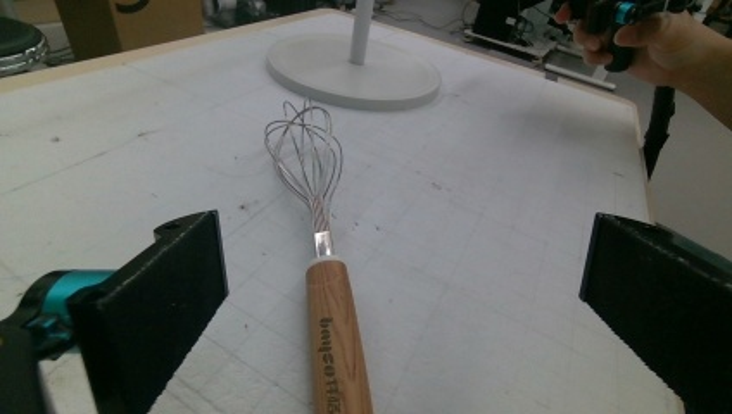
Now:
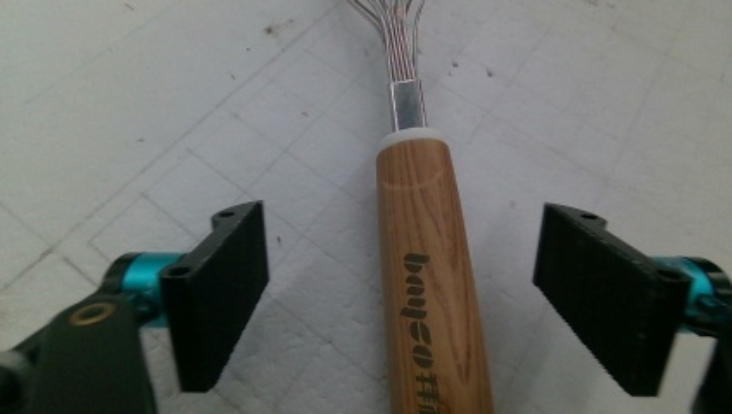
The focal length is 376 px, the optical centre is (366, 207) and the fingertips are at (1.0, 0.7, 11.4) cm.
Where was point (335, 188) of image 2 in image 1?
[282, 296]
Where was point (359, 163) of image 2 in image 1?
[297, 281]
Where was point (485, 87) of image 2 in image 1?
[374, 235]
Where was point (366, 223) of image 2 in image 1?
[301, 314]
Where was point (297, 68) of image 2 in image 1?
[259, 228]
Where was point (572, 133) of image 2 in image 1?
[426, 259]
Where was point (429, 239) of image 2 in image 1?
[333, 309]
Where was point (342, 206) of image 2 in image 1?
[286, 305]
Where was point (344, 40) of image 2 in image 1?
[288, 212]
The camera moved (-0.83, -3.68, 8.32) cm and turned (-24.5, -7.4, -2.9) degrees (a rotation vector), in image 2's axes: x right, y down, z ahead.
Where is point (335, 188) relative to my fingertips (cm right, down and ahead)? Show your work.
Match in image 1: (282, 296)
Lens distortion: small
With the camera's turn undone = (282, 296) rotated by (24.5, 7.4, 2.9) degrees = (333, 129)
Parallax in y = 129 − 188 = -59 px
Pixels from centre = 129 − 207 = -78 px
Depth = (focal length × move down − pixels from centre × move ahead) ÷ parallax = (376 × (-3.68) − (-78) × 8.32) ÷ (-59) = (-1383.68 − (-648.96)) ÷ (-59) = -734.72 ÷ (-59) = 12.5 cm
Right of the camera = (x − centre x) × depth ÷ focal length = (335 − 366) × 12.5 ÷ 376 = -1.0 cm
Down from the camera = (y − centre y) × depth ÷ focal length = (188 − 207) × 12.5 ÷ 376 = -0.6 cm
From the fingertips = (right, down, depth) − fingertips = (-1.0, -0.6, 12.5) − (1.0, 0.7, 11.4) = (-2.0, -1.3, 1.1) cm
Between the fingers? maybe
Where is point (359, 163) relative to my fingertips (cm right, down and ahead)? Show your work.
Match in image 1: (297, 281)
Lens distortion: small
With the camera's turn undone = (297, 281) rotated by (24.5, 7.4, 2.9) degrees = (347, 115)
Parallax in y = 115 − 163 = -48 px
Pixels from centre = 115 − 207 = -92 px
Depth = (focal length × move down − pixels from centre × move ahead) ÷ parallax = (376 × (-3.68) − (-92) × 8.32) ÷ (-48) = (-1383.68 − (-765.44)) ÷ (-48) = -618.24 ÷ (-48) = 12.9 cm
Right of the camera = (x − centre x) × depth ÷ focal length = (359 − 366) × 12.9 ÷ 376 = -0.2 cm
Down from the camera = (y − centre y) × depth ÷ focal length = (163 − 207) × 12.9 ÷ 376 = -1.5 cm
From the fingertips = (right, down, depth) − fingertips = (-0.2, -1.5, 12.9) − (1.0, 0.7, 11.4) = (-1.2, -2.2, 1.5) cm
Between the fingers? no
